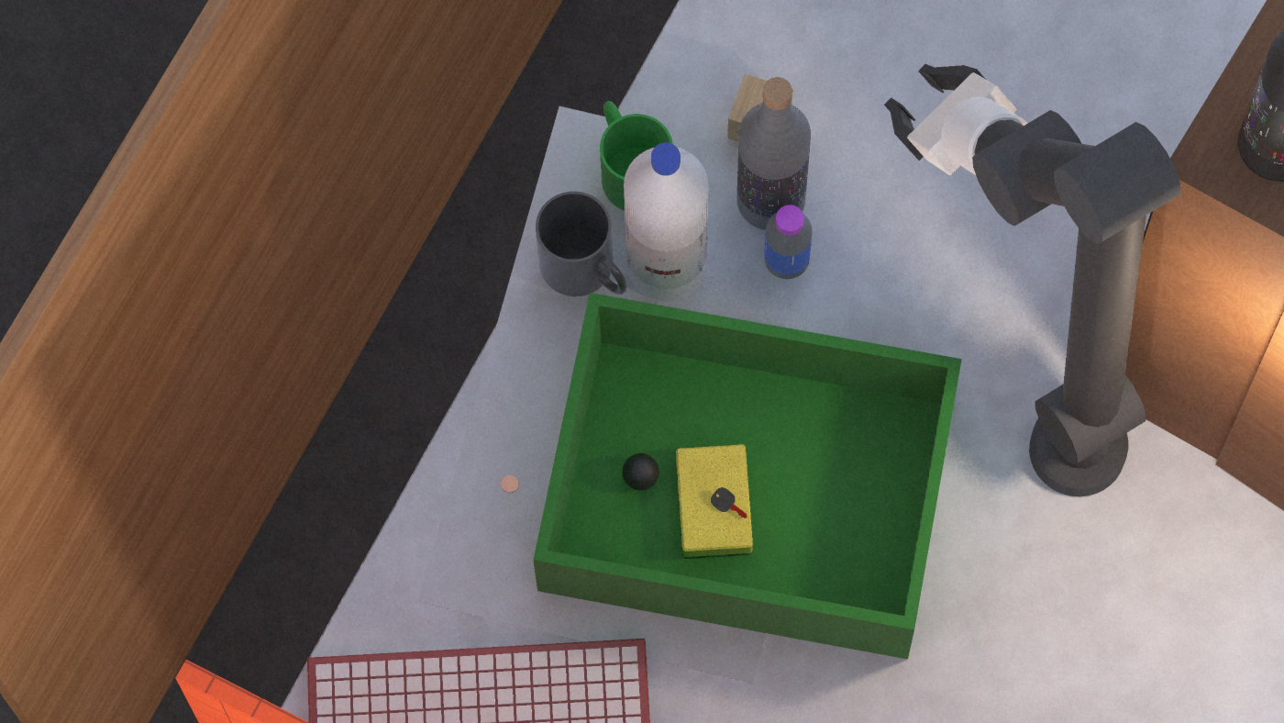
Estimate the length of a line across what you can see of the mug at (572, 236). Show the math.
True size ≈ 11.8 cm
Endpoints: (562, 192), (587, 294)
Apparent size = √((587 − 562)² + (294 − 192)²) = 105 px
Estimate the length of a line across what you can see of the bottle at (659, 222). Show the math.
True size ≈ 8.5 cm
Endpoints: (625, 222), (707, 222)
Apparent size = 707 − 625 = 82 px
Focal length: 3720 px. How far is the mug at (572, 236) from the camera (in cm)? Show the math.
Distance from the camera = focal length × true size ÷ apparent size = 3720 × 11.8 ÷ 105 = 418.1 cm
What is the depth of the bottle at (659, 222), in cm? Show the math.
Distance from the camera = focal length × true size ÷ apparent size = 3720 × 8.5 ÷ 82 = 385.6 cm
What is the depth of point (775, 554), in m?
3.97
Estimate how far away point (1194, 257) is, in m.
3.57
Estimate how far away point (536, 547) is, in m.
3.85
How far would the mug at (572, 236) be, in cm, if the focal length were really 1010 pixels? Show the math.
Distance from the camera = focal length × true size ÷ apparent size = 1010 × 11.8 ÷ 105 = 113.5 cm
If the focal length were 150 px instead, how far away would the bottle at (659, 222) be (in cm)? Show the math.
Distance from the camera = focal length × true size ÷ apparent size = 150 × 8.5 ÷ 82 = 15.5 cm
